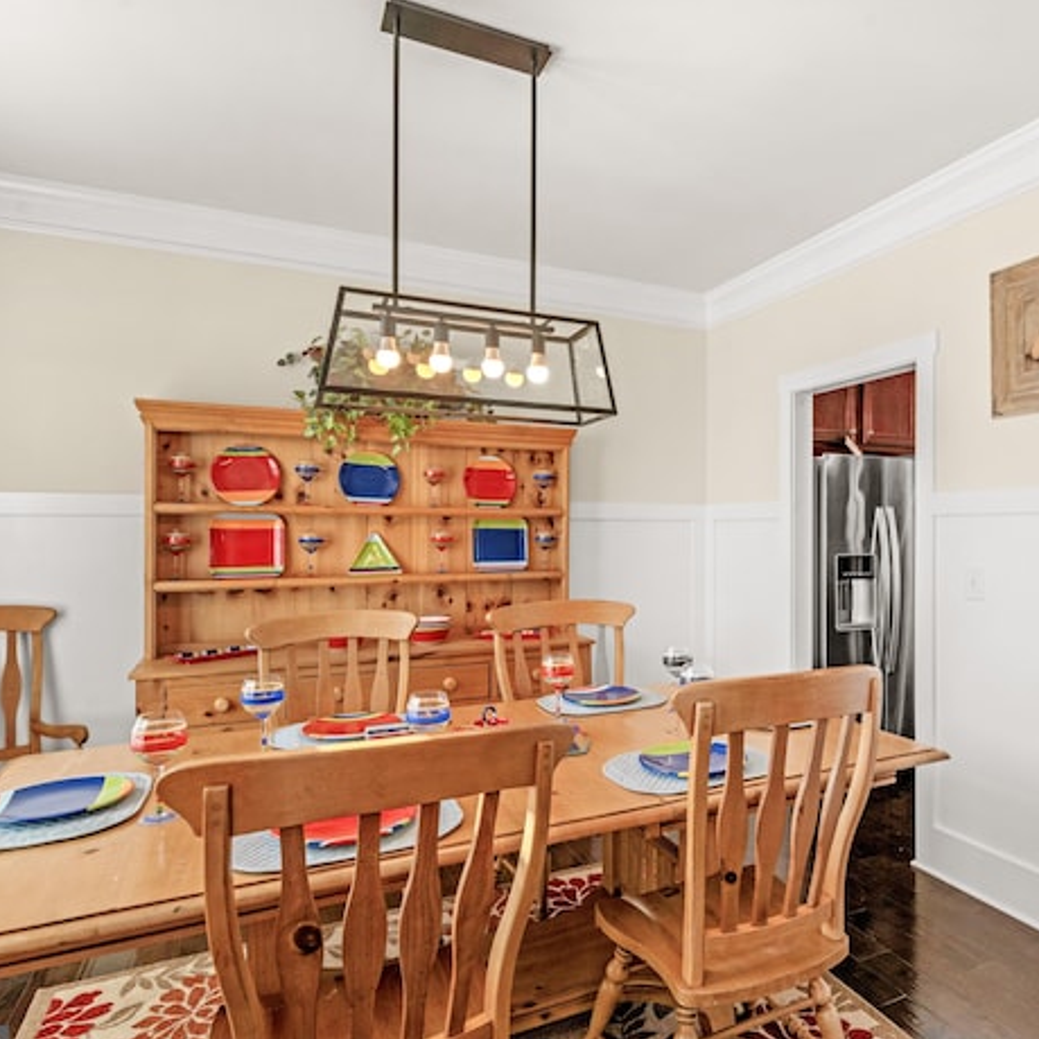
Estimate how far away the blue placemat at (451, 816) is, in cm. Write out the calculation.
Opposite edges: (230, 858), (462, 820)
Physical size ≈ 39.8 cm
Size in pixels = √((462 - 230)² + (858 - 820)²) = 235 px
Focal length ≈ 730 px
Distance = focal length · physical size / size in pixels = 730 · 39.8 / 235 = 123.6 cm
